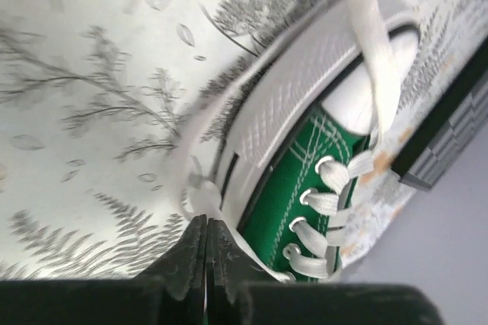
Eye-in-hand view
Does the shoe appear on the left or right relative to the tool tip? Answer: Right.
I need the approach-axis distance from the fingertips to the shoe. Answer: 2.3 cm.
